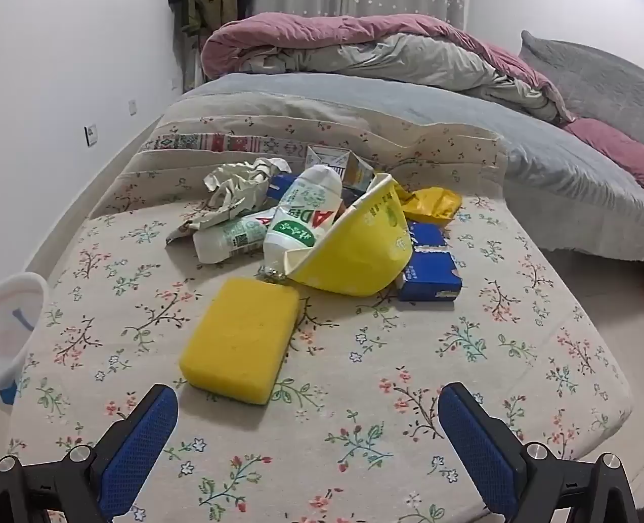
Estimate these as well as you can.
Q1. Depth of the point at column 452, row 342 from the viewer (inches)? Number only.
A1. 9.4

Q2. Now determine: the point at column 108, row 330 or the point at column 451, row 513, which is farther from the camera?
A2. point at column 108, row 330

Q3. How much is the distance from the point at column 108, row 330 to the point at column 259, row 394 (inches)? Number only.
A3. 6.2

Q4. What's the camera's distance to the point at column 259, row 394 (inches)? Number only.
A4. 6.7

